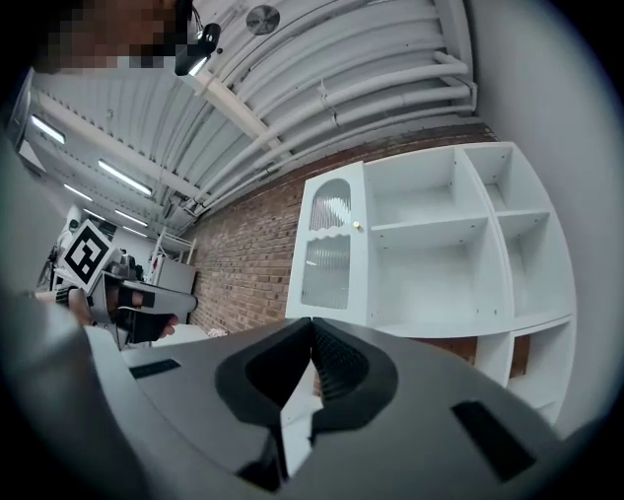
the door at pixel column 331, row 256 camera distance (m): 0.52
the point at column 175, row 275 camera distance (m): 1.60
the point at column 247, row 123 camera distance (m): 1.04
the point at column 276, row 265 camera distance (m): 1.08
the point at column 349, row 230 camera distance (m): 0.50
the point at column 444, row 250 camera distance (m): 0.50
